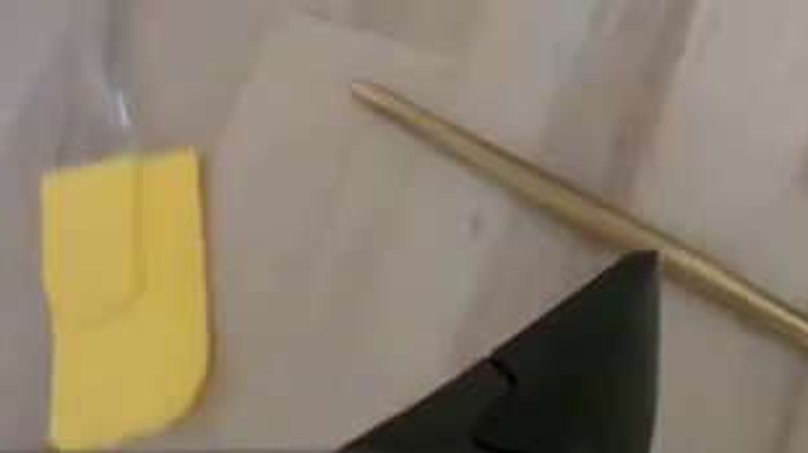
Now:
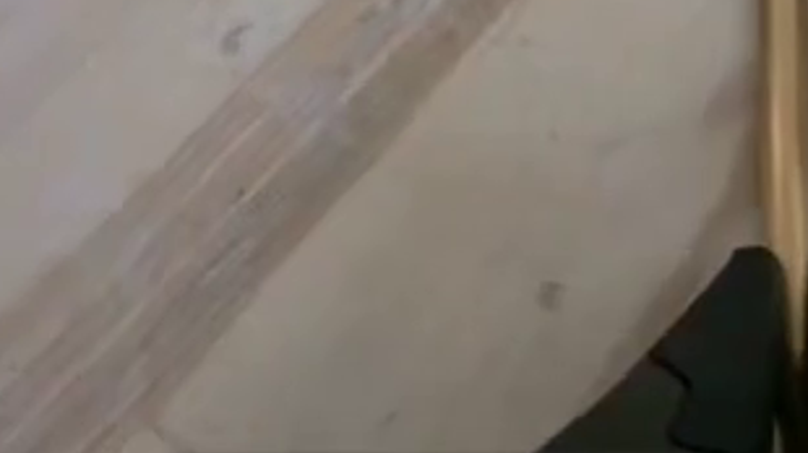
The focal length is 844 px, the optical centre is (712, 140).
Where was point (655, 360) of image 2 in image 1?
on the gripper
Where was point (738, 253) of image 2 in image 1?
on the gripper
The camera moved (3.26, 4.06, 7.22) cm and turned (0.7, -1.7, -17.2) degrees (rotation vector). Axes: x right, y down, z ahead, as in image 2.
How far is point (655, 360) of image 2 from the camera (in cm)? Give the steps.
In image 1: it moves with the camera, so can't triangulate
Estimated depth ~ 7.3 cm
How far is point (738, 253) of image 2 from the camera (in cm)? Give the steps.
In image 1: it moves with the camera, so can't triangulate
Estimated depth ~ 10.3 cm
